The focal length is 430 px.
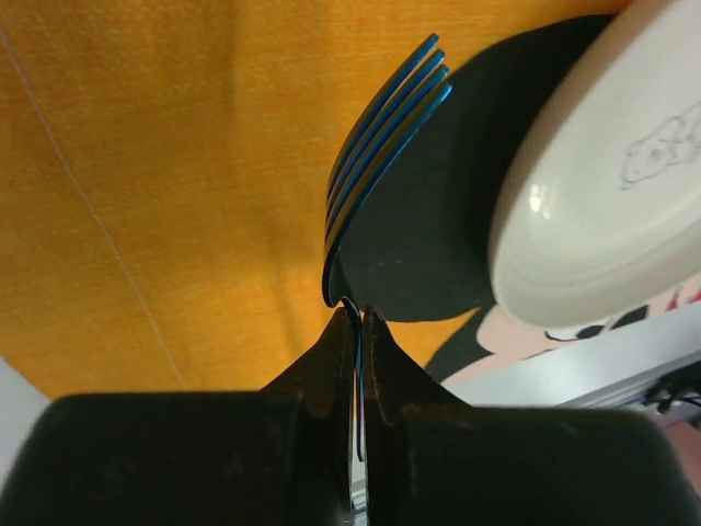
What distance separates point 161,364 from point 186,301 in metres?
0.039

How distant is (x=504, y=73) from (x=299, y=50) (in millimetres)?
67

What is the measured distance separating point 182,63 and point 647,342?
46.1cm

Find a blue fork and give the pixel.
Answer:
(386, 137)

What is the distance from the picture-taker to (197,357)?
0.600ft

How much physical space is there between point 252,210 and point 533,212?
0.387 ft

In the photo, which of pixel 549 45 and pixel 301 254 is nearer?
pixel 549 45

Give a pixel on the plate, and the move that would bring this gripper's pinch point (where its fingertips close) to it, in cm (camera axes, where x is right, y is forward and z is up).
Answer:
(605,204), offset (11.8, 5.3, 4.8)

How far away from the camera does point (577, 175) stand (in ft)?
0.584

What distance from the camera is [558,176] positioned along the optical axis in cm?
17.3

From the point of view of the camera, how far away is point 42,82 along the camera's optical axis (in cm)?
9.4

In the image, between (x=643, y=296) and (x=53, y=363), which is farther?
(x=643, y=296)

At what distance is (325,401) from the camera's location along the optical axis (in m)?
0.072

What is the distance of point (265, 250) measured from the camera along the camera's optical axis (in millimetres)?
153

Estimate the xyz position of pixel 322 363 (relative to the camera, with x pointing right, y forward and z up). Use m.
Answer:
(-0.007, 0.094, -0.022)

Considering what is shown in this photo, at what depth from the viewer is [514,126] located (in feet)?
0.496

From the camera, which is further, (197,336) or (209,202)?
(197,336)

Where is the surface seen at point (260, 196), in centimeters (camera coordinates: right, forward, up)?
(-3.0, 13.6, 2.1)

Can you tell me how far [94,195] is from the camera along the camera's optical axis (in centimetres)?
11.7
